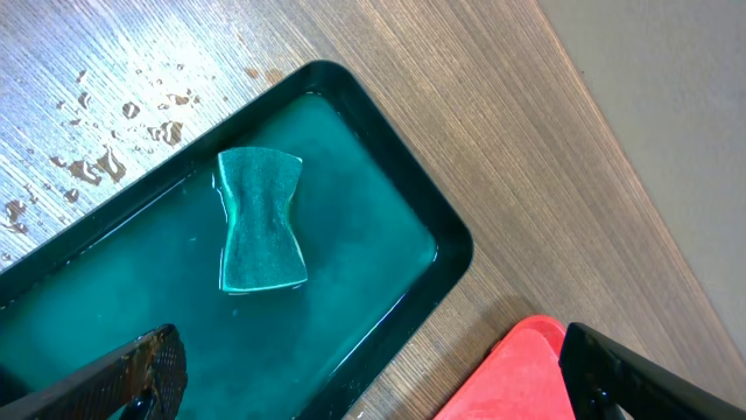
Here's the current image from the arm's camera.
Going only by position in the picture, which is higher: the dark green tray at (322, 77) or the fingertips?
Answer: The dark green tray at (322, 77).
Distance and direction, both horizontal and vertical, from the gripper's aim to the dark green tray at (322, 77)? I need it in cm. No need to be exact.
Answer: Left 4 cm / up 4 cm.
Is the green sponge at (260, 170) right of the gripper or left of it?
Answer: Left.
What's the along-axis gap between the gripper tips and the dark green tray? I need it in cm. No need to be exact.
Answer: 22 cm.
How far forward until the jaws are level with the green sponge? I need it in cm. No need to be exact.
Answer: 16 cm.
